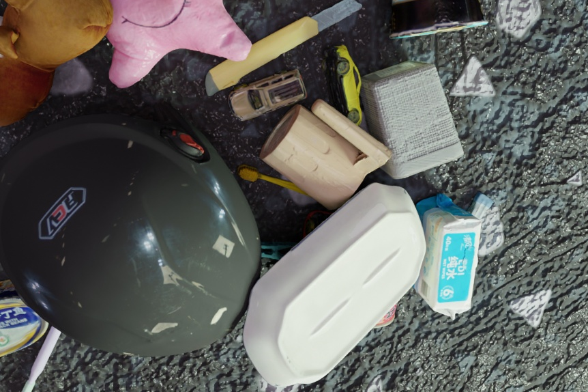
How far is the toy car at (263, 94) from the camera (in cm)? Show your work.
Opposite edges: (231, 107), (303, 82)
Actual span ~ 8.9 cm
Span in pixels = sqrt((303 - 231)**2 + (107 - 82)**2) = 76 px
Focal length ~ 630 px
Depth = focal length * actual span / span in pixels = 630 * 8.9 / 76 = 73.8 cm
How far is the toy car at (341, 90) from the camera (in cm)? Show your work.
Opposite edges: (339, 45), (358, 125)
Actual span ~ 9.7 cm
Span in pixels = sqrt((358 - 339)**2 + (125 - 45)**2) = 82 px
Depth = focal length * actual span / span in pixels = 630 * 9.7 / 82 = 74.5 cm
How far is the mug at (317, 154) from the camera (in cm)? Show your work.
Opposite edges: (278, 122), (361, 183)
Actual span ~ 11.8 cm
Span in pixels = sqrt((361 - 278)**2 + (183 - 122)**2) = 103 px
Depth = focal length * actual span / span in pixels = 630 * 11.8 / 103 = 72.2 cm
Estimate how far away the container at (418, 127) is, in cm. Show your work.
Opposite edges: (391, 65), (426, 169)
Actual span ~ 13.0 cm
Span in pixels = sqrt((426 - 391)**2 + (169 - 65)**2) = 110 px
Depth = focal length * actual span / span in pixels = 630 * 13.0 / 110 = 74.5 cm
